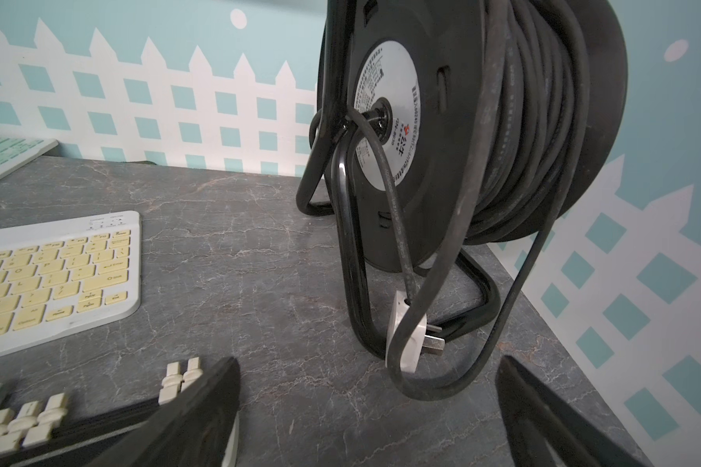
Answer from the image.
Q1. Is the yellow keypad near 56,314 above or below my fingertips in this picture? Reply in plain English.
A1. The yellow keypad near 56,314 appears above the fingertips in the picture.

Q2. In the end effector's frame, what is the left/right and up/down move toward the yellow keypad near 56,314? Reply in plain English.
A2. It's 24.5 cm to the left and 6.1 cm down.

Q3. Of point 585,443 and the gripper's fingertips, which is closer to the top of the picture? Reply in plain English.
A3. The gripper's fingertips are closer to the top edge than point 585,443.

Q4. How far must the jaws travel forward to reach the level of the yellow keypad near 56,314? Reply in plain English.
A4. I'd say 9.1 cm.

